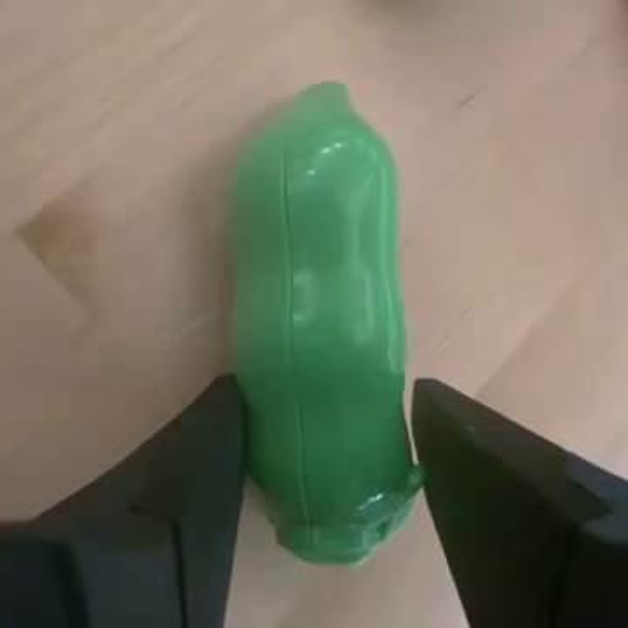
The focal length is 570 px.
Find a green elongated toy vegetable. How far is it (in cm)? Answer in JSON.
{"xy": [313, 220], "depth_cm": 8.9}
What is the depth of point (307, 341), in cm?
8.9
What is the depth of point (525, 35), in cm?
13.7
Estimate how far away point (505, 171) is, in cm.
13.8
